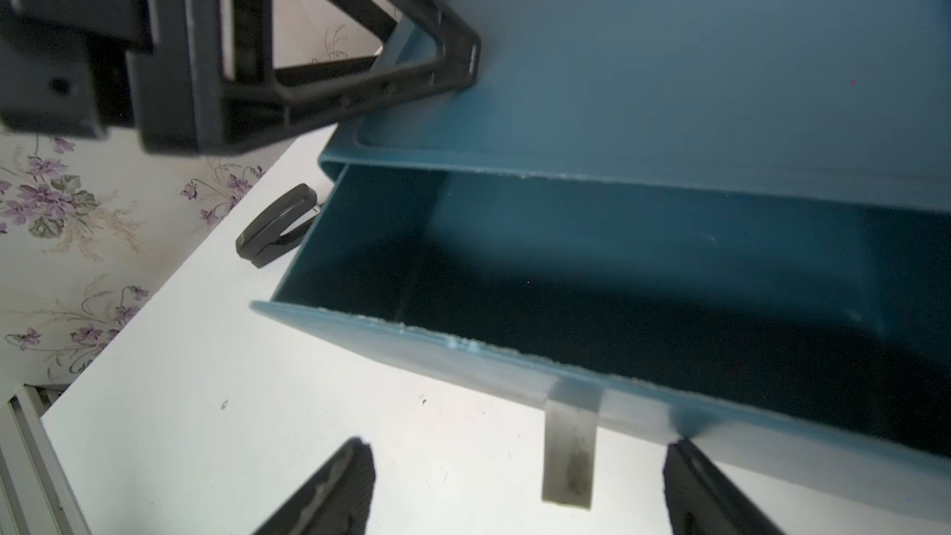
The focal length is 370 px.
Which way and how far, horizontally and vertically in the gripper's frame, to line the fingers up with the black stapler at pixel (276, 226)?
Left: 24.9 centimetres and down: 6.7 centimetres
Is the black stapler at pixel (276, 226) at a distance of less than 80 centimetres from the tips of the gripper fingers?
Yes
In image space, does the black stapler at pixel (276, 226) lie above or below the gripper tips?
Above
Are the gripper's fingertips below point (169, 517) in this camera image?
No
